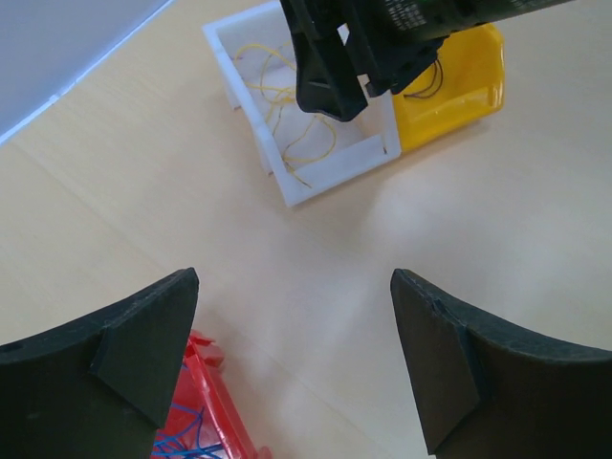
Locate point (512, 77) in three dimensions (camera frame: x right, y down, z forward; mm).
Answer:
(228, -176, 416)

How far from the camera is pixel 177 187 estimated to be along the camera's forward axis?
1.232 feet

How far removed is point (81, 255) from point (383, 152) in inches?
11.87

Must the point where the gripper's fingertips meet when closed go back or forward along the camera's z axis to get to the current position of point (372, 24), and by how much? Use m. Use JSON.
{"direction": "forward", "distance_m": 0.051}

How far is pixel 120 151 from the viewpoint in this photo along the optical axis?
1.282ft

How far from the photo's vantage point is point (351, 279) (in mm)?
342

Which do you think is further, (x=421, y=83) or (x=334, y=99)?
(x=421, y=83)

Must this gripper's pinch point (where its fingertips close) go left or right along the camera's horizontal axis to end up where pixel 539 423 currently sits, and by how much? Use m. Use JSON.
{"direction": "right", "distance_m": 0.043}

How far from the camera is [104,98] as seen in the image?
1.359 feet

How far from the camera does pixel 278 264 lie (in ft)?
1.140

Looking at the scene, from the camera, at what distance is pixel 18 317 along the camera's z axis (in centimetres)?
33.4

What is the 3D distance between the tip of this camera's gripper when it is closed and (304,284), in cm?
19.4

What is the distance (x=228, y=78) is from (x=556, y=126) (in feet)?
1.119

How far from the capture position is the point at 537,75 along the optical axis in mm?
417

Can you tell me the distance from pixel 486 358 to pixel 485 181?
13.39 inches

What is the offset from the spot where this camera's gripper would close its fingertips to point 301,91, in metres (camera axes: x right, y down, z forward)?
(0.001, -0.121, 0.122)

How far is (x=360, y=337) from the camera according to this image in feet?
1.066

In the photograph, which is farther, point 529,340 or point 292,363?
point 292,363

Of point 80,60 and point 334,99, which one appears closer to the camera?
point 334,99

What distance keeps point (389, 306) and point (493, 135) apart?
21.7 centimetres

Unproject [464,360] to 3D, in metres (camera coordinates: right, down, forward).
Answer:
(0.035, 0.028, 0.084)

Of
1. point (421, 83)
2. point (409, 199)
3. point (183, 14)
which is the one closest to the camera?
point (409, 199)

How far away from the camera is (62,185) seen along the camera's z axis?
1.241 ft

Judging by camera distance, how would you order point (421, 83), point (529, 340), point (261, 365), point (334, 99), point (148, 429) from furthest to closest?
point (421, 83)
point (261, 365)
point (334, 99)
point (148, 429)
point (529, 340)

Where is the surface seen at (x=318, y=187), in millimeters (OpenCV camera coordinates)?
(9, -42, 338)

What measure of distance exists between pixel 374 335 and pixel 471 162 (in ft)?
0.666

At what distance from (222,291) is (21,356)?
0.276m
